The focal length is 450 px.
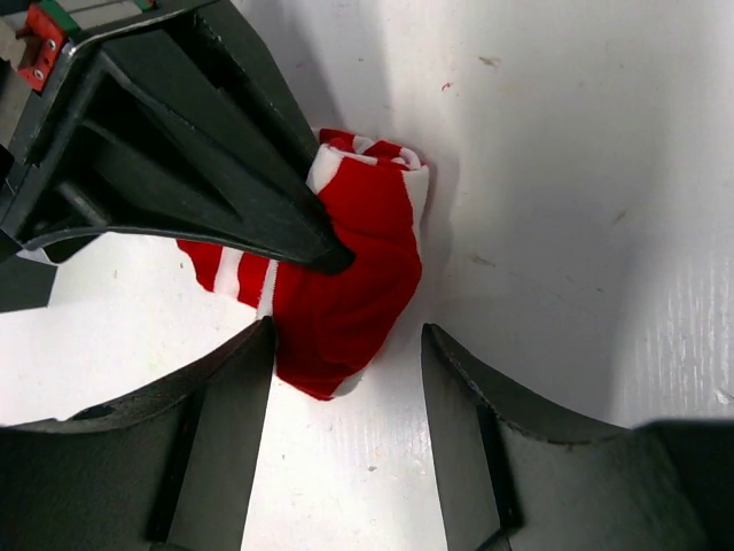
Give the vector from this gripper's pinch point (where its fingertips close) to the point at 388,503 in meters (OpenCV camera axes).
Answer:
(0.015, 0.069, 0.023)

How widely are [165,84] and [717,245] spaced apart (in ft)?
0.449

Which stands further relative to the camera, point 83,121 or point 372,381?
point 372,381

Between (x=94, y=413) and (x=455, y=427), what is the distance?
0.068 m

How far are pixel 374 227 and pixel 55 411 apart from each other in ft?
1.239

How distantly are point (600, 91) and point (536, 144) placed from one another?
0.020 m

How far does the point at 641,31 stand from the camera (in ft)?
0.358

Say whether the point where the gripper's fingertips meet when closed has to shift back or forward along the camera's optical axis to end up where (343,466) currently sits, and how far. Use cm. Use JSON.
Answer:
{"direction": "forward", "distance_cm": 3.5}

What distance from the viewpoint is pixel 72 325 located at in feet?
1.086

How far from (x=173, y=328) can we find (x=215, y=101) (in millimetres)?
166

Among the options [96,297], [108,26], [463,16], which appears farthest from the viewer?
[96,297]

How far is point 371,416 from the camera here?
0.173 metres

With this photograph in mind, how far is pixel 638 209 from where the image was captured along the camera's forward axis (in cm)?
11.4

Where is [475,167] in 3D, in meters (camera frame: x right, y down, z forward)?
(0.034, -0.034, 0.138)

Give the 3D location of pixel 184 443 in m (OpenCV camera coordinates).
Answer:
(-0.031, 0.029, 0.077)

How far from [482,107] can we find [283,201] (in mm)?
66

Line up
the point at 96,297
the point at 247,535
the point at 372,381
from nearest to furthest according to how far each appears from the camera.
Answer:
the point at 372,381, the point at 247,535, the point at 96,297

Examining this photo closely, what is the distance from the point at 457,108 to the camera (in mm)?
139

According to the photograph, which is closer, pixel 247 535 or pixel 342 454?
pixel 342 454

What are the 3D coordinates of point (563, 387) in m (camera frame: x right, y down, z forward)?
(0.058, 0.032, 0.129)

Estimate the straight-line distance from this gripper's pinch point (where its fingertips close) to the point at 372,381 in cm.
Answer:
3.1

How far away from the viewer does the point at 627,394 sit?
120mm

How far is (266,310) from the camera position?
0.152 metres

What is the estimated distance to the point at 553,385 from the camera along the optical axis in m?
0.131

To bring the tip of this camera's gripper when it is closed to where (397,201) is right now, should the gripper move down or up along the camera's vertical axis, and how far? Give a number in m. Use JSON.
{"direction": "up", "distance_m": 0.040}

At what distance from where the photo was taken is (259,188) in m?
0.123
